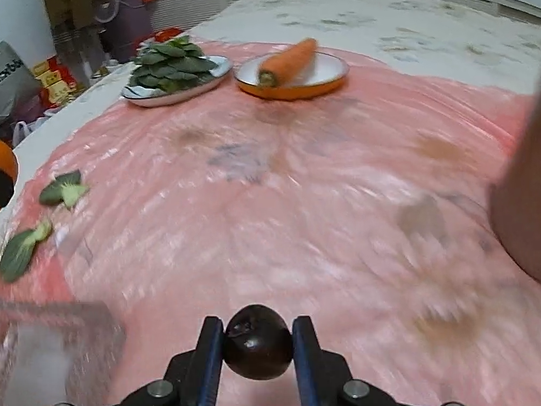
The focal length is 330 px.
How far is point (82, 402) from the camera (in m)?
0.180
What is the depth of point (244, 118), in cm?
39.3
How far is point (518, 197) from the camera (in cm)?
21.3
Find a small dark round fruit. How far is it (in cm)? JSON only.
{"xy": [258, 350], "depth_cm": 10.8}
